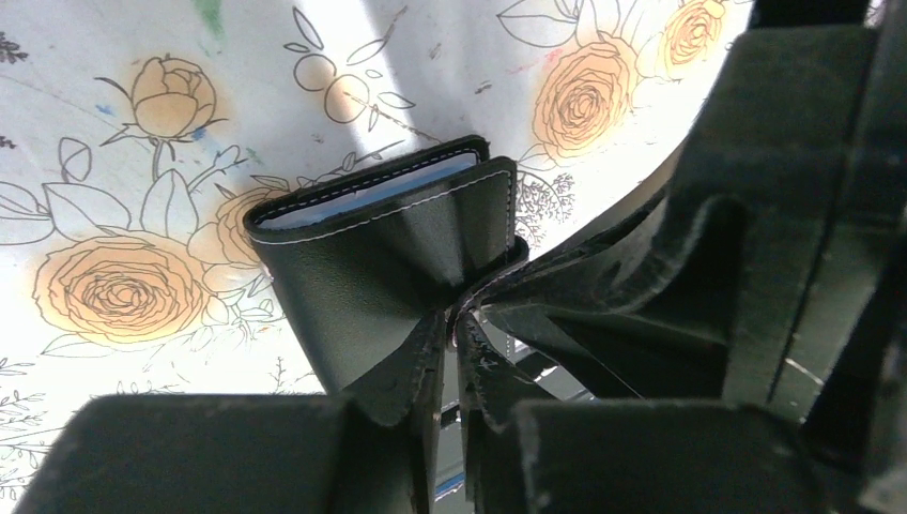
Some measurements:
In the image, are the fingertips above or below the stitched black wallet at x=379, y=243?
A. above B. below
B. below
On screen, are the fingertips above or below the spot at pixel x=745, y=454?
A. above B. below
A. above
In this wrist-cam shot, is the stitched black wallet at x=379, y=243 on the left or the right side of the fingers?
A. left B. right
A. left
